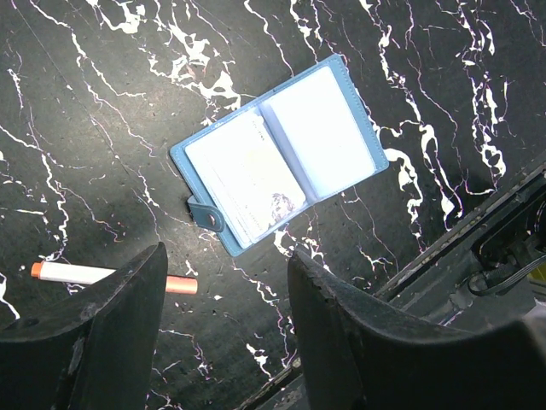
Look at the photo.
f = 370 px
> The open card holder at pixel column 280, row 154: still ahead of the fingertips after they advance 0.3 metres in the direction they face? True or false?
false
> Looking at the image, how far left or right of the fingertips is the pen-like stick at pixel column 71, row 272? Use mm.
114 millimetres left, approximately.
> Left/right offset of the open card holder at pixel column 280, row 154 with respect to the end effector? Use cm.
Around 4.4 centimetres right.
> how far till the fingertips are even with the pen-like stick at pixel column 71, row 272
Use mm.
Still 54 millimetres.
